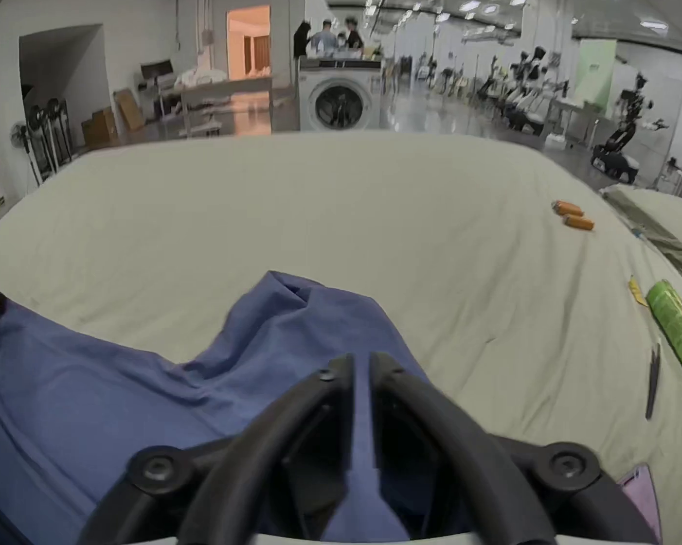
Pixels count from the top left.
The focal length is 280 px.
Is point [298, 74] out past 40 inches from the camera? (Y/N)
Y
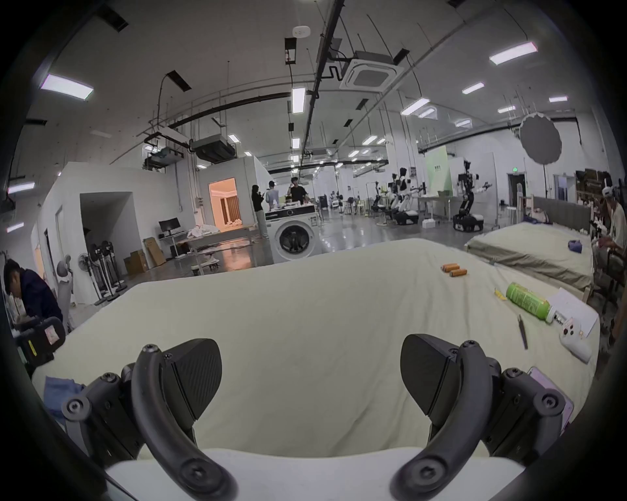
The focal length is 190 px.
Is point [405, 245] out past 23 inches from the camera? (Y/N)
Y
